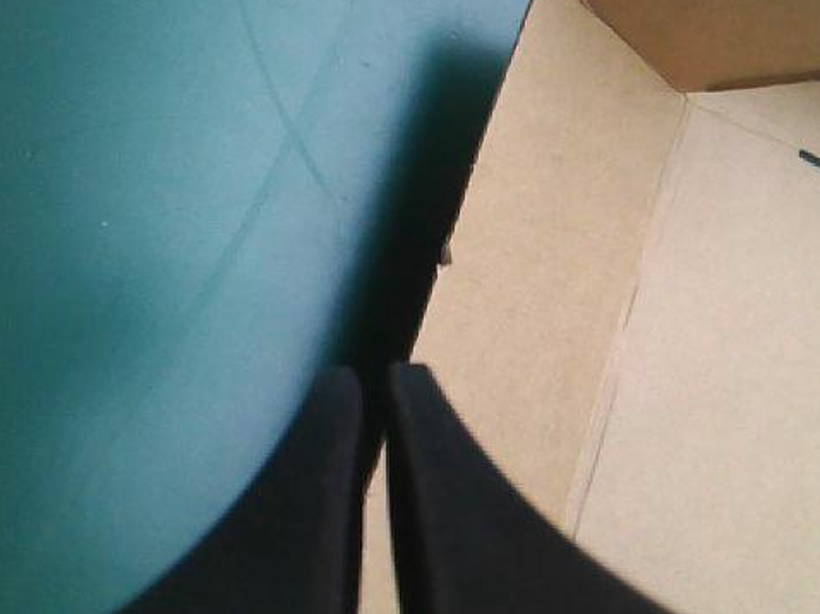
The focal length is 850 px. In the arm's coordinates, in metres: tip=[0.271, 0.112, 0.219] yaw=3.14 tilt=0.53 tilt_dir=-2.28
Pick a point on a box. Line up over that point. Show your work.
Box: pixel (671, 330)
Going straight down, the gripper lands at: (196, 330)
Gap right in the picture: about 0.177 m
Gap up in the picture: about -0.012 m
Picture right, in the arm's axes = (cos(yaw), sin(yaw)) = (cos(3.14), sin(3.14)) = (-1.000, 0.002)
Picture up, in the arm's axes = (-sin(yaw), cos(yaw)) = (-0.002, -1.000)
Move = gap right * picture right + gap up * picture up = 0.177 * (-1.000, 0.002) + (-0.012) * (-0.002, -1.000) = (-0.177, 0.012) m
Target = tip + move = (0.271, 0.112) + (-0.177, 0.012) = (0.094, 0.124) m
Length of the move = sqrt((-0.177)^2 + 0.012^2) = 0.177 m
Lined up already (within 0.02 m)? 0.177 >= 0.02, so no
